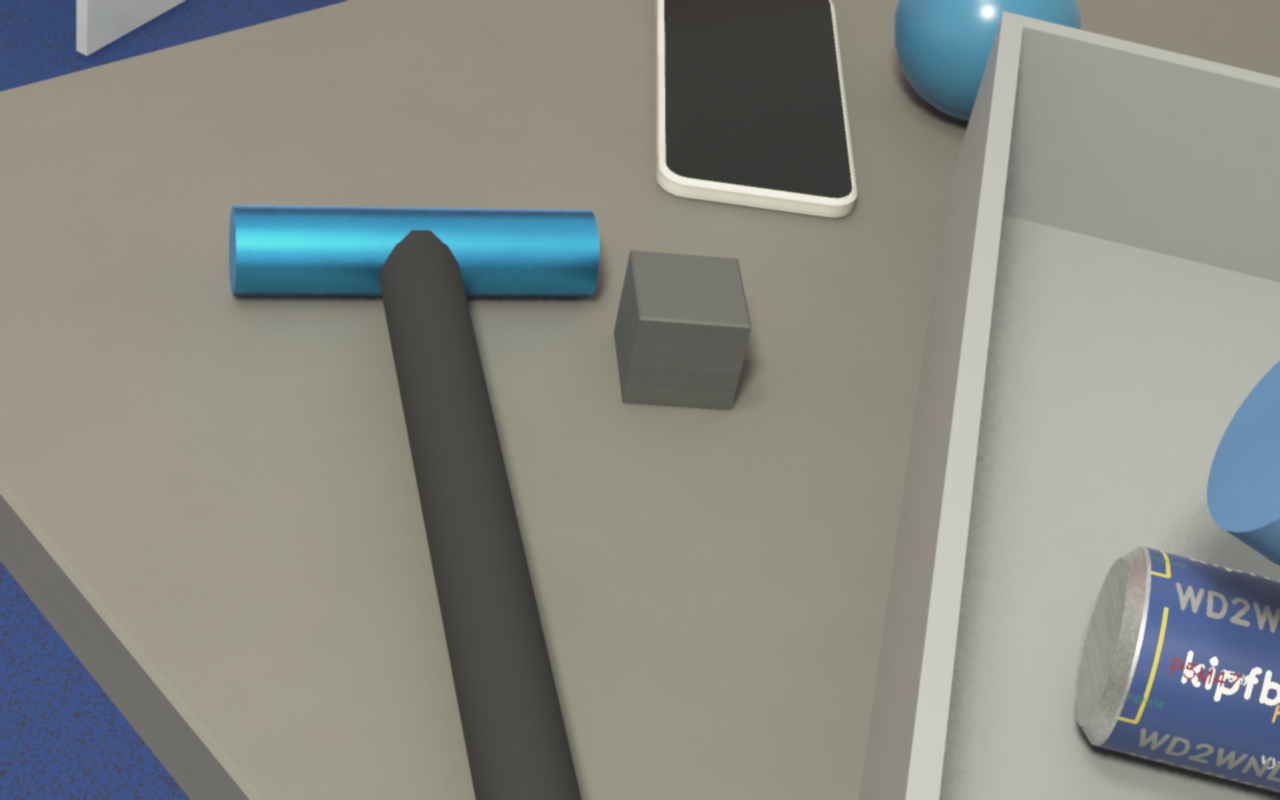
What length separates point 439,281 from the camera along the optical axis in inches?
26.22

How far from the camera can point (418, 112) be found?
777 millimetres

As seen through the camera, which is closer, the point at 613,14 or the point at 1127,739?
the point at 1127,739

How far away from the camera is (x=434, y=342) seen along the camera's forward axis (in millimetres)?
644

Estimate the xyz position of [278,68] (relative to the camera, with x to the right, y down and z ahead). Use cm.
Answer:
(-12.5, -11.4, 78.3)

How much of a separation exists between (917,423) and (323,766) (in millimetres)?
218

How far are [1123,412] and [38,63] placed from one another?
70.23 inches

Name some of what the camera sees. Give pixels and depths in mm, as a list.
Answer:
- block (681, 330): 660 mm

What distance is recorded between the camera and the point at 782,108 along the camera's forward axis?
80.2 cm

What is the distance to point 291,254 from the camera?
672mm

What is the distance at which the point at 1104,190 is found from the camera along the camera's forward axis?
769mm

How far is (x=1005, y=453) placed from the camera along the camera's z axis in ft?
2.245

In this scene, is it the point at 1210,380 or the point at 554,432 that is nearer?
the point at 554,432

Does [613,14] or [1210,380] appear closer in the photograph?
[1210,380]

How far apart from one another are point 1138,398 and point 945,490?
182mm

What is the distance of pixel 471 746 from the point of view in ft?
1.790

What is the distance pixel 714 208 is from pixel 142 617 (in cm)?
26.5

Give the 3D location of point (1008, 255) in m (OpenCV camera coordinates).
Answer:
(0.124, -0.049, 0.764)
